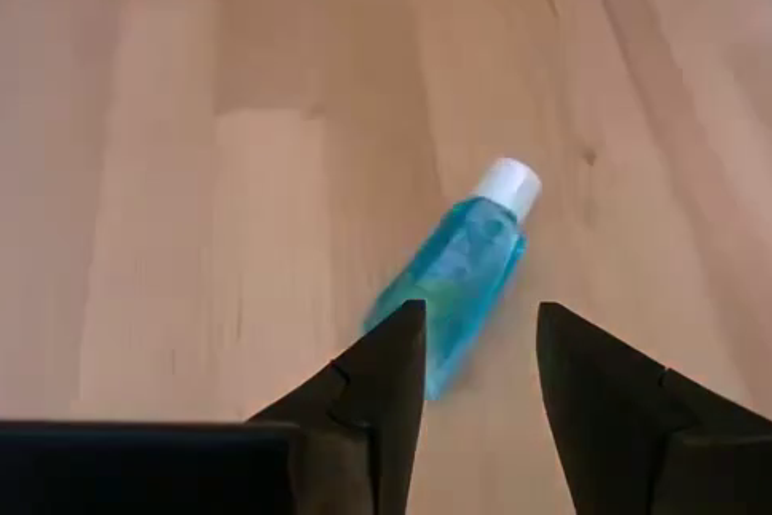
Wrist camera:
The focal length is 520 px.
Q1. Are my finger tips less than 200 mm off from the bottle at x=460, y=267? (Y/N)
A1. Y

